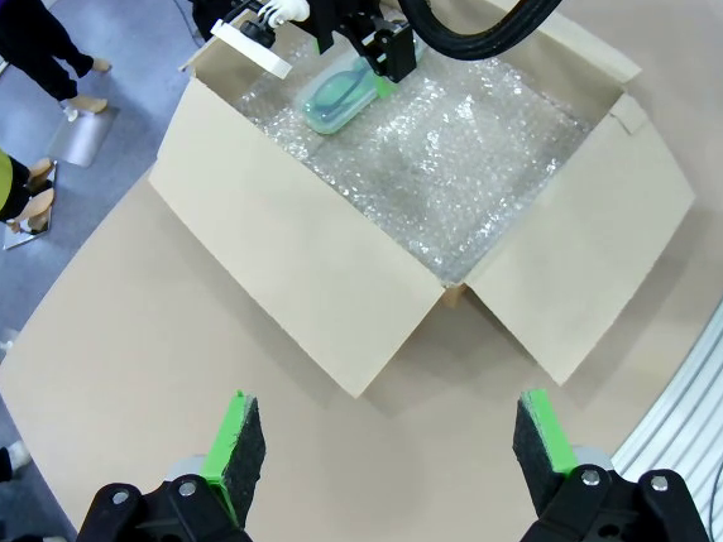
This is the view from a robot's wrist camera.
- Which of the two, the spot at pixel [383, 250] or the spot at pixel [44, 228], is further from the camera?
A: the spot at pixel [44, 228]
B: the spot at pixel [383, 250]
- A
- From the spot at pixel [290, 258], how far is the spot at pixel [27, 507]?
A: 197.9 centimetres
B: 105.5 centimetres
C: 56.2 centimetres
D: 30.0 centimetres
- A
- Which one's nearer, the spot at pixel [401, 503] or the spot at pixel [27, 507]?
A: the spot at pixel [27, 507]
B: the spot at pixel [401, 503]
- B
